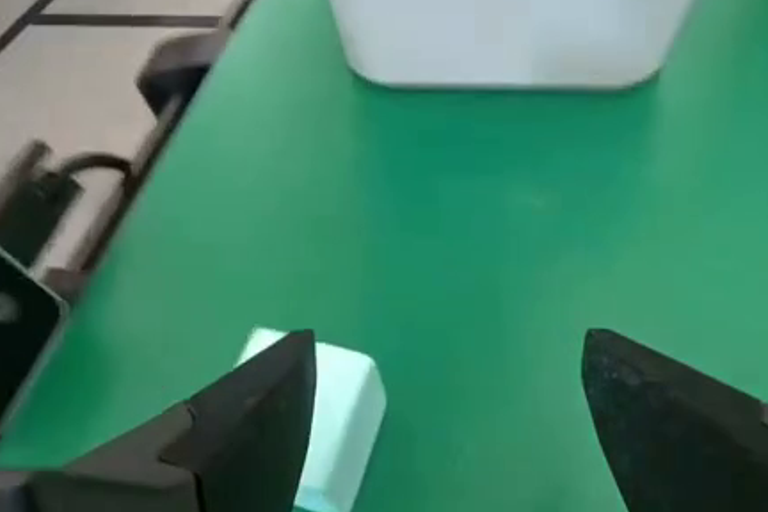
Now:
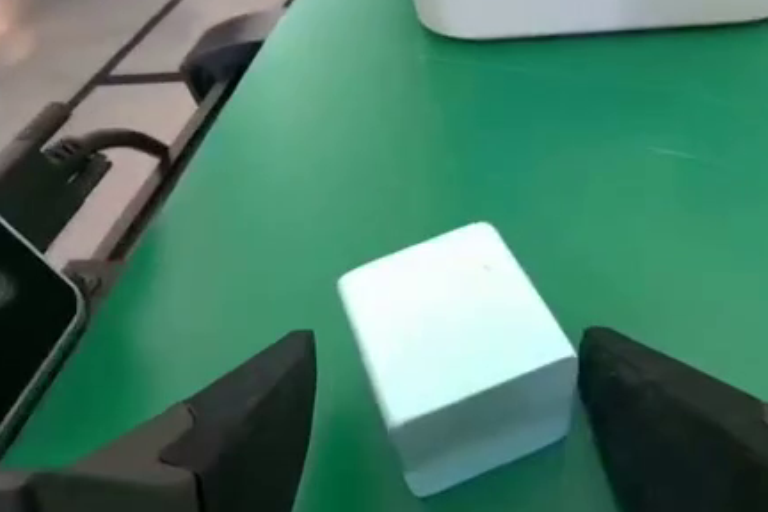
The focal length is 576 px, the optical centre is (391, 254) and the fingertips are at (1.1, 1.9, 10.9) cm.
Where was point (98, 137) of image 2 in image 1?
[70, 164]
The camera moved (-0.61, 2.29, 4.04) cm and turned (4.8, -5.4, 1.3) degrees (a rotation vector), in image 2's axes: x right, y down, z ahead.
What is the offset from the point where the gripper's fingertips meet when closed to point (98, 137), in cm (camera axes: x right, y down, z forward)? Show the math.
Same point in image 1: (70, 164)
Lens distortion: small
Corrected for the turn = (70, 164) rotated by (-4.8, 5.4, -1.3) degrees = (139, 222)
Parallax in y = 222 − 137 = 85 px
Pixels from centre = 222 − 254 = -32 px
Depth = (focal length × move down − pixels from centre × move ahead) / parallax = (576 × 2.29 − (-32) × 4.04) / 85 = (1319.04 − (-129.28)) / 85 = 1448.32 / 85 = 17.0 cm
Right of the camera = (x − centre x) × depth / focal length = (98 − 391) × 17.0 / 576 = -8.6 cm
Down from the camera = (y − centre y) × depth / focal length = (137 − 254) × 17.0 / 576 = -3.5 cm
Offset = (right, down, depth) − fingertips = (-8.6, -3.5, 17.0) − (1.1, 1.9, 10.9) = (-9.7, -5.4, 6.1) cm
Between the fingers? no
